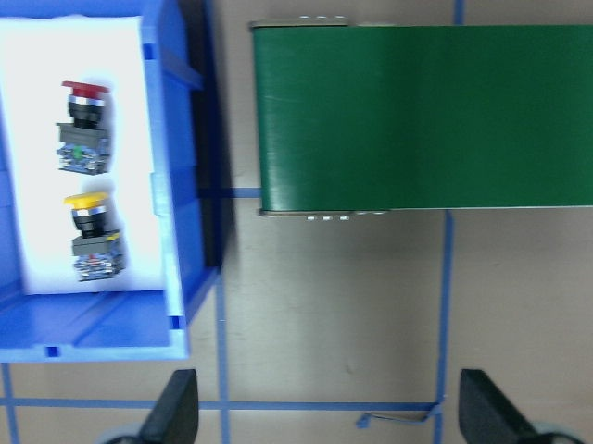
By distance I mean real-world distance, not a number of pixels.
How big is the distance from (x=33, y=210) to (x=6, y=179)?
0.120 feet

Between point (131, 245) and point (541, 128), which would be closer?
point (541, 128)

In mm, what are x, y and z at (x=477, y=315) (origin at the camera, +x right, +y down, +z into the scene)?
(192, 99, 462)

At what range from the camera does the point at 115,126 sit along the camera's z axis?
39.8 centimetres

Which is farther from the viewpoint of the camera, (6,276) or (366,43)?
(6,276)

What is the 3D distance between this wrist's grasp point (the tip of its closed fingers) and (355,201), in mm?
227

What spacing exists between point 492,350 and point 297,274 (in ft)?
0.75

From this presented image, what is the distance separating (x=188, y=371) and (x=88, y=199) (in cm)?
30.6

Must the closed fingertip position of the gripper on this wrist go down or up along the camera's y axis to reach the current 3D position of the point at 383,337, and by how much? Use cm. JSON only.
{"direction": "down", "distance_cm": 6.6}

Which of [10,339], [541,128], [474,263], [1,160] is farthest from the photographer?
[474,263]

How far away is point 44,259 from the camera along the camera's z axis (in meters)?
0.42

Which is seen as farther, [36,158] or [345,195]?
[36,158]

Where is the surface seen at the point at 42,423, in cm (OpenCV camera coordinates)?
(-28.9, 22.5, 48.2)

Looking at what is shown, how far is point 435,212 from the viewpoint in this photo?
0.44 meters

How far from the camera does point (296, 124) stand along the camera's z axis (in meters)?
0.36

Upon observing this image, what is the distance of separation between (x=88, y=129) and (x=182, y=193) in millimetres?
101

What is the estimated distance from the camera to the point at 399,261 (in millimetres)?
453

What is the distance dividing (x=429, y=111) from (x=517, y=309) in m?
0.25

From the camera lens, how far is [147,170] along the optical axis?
40.5cm

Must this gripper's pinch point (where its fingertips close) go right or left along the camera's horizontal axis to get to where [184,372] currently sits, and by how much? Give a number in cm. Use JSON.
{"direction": "left", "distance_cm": 5.0}

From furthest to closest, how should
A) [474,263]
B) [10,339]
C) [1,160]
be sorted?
[474,263], [1,160], [10,339]

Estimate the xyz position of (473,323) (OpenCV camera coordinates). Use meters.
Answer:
(0.188, 0.108, 0.464)

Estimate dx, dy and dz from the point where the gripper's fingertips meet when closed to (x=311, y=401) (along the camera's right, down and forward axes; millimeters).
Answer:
(2, 141, 319)

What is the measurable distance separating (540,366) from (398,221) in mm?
230

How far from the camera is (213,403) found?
47.9cm

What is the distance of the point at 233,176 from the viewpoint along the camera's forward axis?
435 millimetres

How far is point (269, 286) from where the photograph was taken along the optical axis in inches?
17.97
